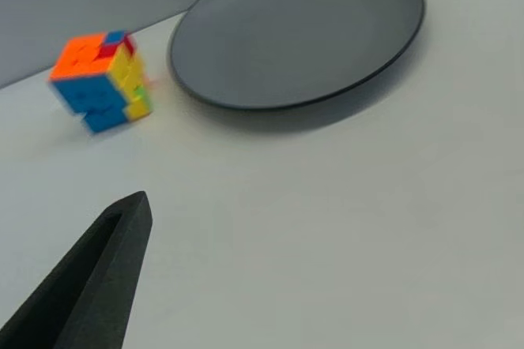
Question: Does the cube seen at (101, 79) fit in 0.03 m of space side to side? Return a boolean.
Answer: False

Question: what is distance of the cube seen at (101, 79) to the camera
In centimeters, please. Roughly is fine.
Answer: 40 cm.

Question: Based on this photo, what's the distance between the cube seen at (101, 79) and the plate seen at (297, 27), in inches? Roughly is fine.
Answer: 7 in.

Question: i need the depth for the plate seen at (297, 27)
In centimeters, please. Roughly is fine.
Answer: 46 cm.

